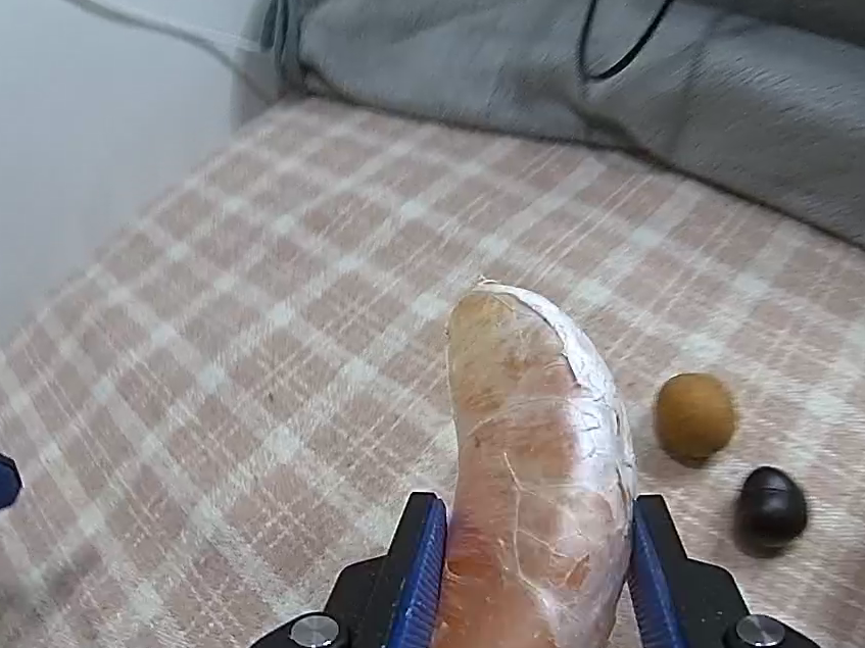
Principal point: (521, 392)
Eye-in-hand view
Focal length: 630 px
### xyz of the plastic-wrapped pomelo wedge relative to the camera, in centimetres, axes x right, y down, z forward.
(0.1, 2.8, 10.6)

